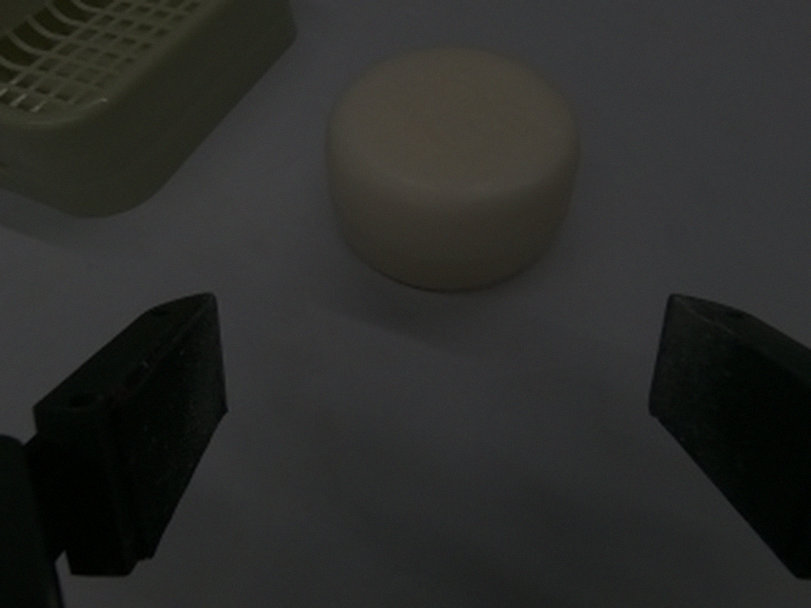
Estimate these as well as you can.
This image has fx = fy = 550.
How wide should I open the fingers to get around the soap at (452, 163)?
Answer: 6.0 centimetres
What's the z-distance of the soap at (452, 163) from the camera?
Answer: 12.6 centimetres
